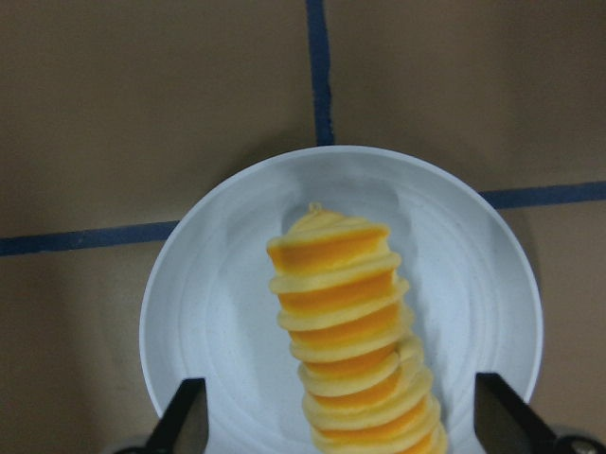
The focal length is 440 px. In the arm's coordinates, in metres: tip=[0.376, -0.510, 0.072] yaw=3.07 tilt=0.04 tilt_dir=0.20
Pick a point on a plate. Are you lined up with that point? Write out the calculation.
Plate: at (209, 311)
Going straight down, the gripper lands at: (334, 348)
Error right in the image ~ -0.066 m
Error up in the image ~ 0.002 m
Image right, in the arm's axes = (cos(yaw), sin(yaw)) = (cos(3.07), sin(3.07)) = (-0.997, 0.072)
Image up, in the arm's axes = (-sin(yaw), cos(yaw)) = (-0.072, -0.997)
Move = error right * image right + error up * image up = -0.066 * (-0.997, 0.072) + 0.002 * (-0.072, -0.997) = (0.066, -0.007) m
New position = tip + move = (0.376, -0.510) + (0.066, -0.007) = (0.442, -0.517) m
Distance to move = sqrt(0.066**2 + (-0.007)**2) = 0.066 m
Lined up (within 0.02 m)? 0.066 >= 0.02, so no
